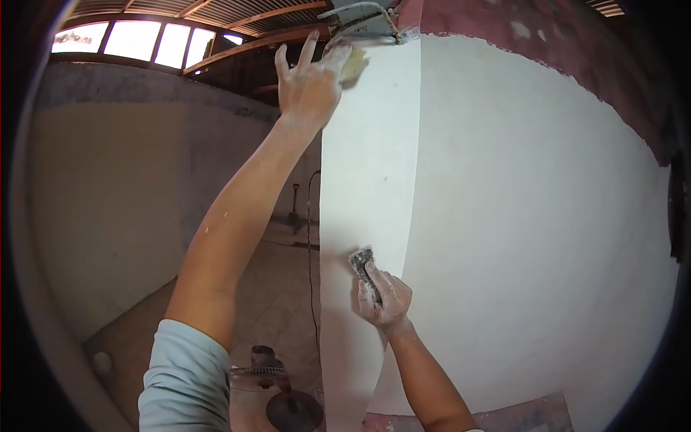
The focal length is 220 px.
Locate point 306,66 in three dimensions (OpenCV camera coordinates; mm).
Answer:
(-62, -207, 275)

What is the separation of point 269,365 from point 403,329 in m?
0.796

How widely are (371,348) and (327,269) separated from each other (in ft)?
0.792

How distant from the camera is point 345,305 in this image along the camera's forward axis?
423 millimetres

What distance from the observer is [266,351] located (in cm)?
77.7

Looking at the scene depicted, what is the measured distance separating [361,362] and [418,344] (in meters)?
0.213

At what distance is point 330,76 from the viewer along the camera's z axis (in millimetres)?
274

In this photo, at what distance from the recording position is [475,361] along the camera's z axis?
37.76 inches

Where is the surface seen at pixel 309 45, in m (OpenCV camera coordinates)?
(-0.060, -0.249, 0.273)

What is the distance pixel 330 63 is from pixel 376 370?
694 mm

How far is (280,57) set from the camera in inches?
10.34

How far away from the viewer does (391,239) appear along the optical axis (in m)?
0.375

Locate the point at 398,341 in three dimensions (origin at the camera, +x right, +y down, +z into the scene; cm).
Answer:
(9.3, 24.8, 34.4)

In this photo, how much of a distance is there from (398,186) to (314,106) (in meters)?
0.182

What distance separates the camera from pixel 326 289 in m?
0.425

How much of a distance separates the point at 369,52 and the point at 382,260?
1.186 feet

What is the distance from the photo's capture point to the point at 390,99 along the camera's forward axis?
1.052 ft

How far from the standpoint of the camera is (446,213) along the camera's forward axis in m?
0.623
